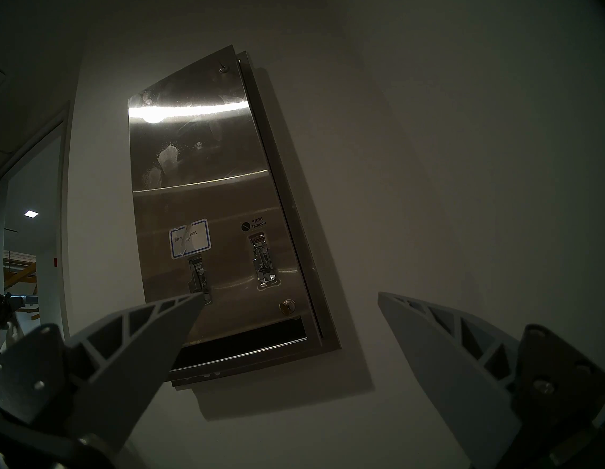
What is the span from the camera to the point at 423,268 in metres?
0.417

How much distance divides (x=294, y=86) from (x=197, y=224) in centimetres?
36.5

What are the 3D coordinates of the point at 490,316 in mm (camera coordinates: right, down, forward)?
(294, 129, 376)

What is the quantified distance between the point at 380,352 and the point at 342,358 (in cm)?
6.1

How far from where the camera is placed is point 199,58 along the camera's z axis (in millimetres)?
624

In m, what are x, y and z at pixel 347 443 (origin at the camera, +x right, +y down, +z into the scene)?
(0.075, 0.336, 0.380)

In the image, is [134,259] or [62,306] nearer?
[134,259]

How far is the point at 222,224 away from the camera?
0.459 metres

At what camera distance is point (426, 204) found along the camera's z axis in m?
0.437

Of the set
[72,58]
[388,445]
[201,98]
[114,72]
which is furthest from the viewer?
[72,58]

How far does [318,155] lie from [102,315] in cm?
60.0

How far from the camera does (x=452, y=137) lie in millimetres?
444

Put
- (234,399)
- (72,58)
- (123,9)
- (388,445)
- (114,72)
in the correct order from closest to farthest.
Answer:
(388,445)
(234,399)
(114,72)
(123,9)
(72,58)

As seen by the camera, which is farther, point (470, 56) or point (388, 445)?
point (470, 56)

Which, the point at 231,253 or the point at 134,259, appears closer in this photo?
the point at 231,253

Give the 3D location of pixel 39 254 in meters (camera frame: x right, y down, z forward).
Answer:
(-3.806, 0.309, 3.017)

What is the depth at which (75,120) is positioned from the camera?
0.701 metres

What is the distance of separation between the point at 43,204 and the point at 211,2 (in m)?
2.985

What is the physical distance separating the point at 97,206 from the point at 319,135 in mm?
585

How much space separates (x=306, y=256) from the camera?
0.454 meters

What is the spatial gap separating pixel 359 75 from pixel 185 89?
1.285 ft

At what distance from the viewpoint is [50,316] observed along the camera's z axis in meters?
2.793

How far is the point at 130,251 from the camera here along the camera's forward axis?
54.6cm
